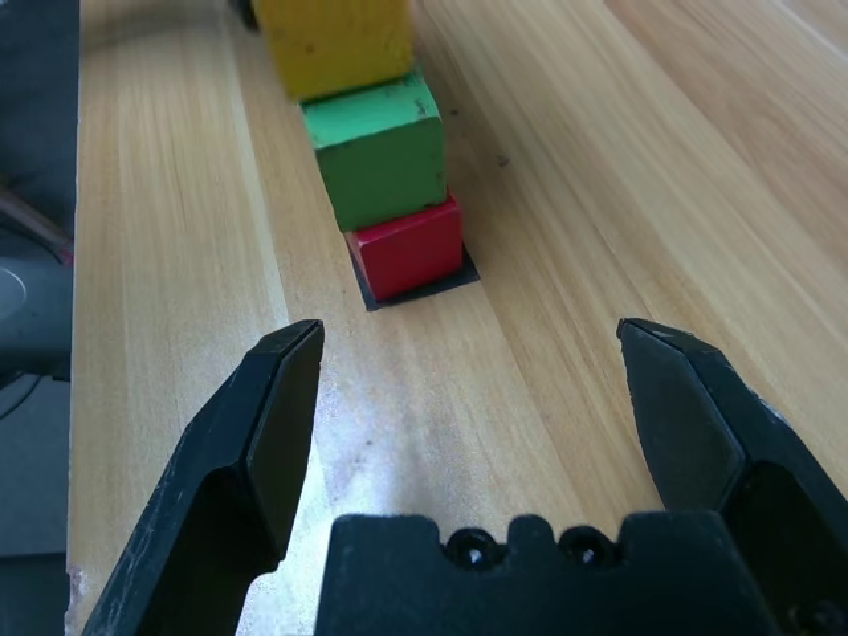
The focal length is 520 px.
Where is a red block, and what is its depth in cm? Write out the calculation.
Position in the image: (410, 252)
Edges: (362, 269), (461, 229)
Size in pixels = √((461 − 362)² + (269 − 229)²) = 107 px
Real size ≈ 4.0 cm
Depth = focal length × real size ÷ size in pixels = 520 × 4.0 ÷ 107 = 19.4 cm
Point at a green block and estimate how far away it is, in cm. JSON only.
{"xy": [378, 155], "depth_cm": 15.9}
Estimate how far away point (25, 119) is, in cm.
152.6
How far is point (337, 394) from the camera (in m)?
0.195
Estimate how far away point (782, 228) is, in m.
0.218
